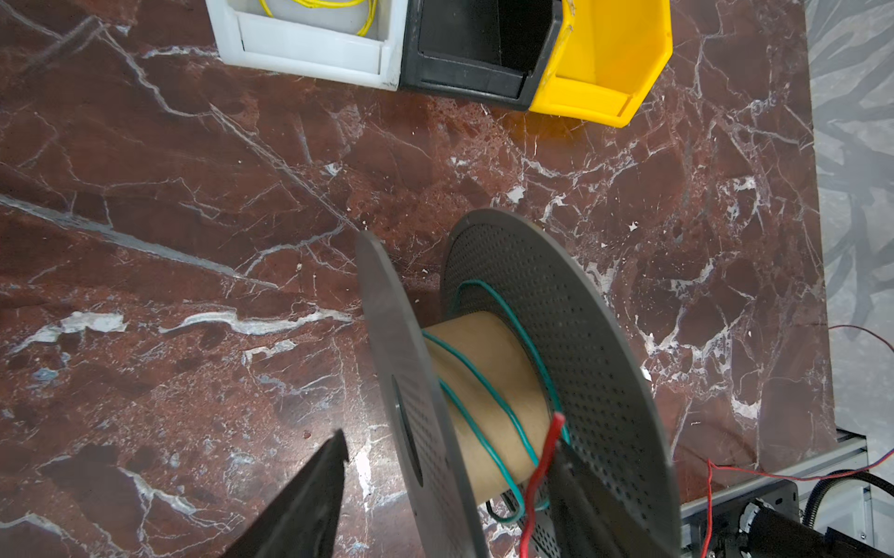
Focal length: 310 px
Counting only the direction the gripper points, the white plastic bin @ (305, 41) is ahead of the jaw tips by 20.1 cm.
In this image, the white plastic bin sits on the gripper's left.
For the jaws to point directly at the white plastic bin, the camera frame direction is up.
